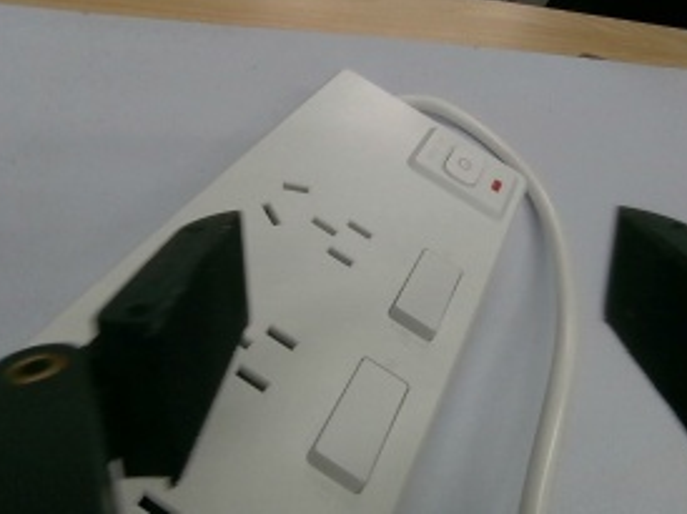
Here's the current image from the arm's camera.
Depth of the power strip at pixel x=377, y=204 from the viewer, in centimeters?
17.3 cm
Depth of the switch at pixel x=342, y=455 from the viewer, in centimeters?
12.0 cm
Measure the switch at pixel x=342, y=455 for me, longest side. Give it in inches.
1.1 in
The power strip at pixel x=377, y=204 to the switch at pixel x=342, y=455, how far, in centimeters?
7.8 cm
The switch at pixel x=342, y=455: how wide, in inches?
0.5 in
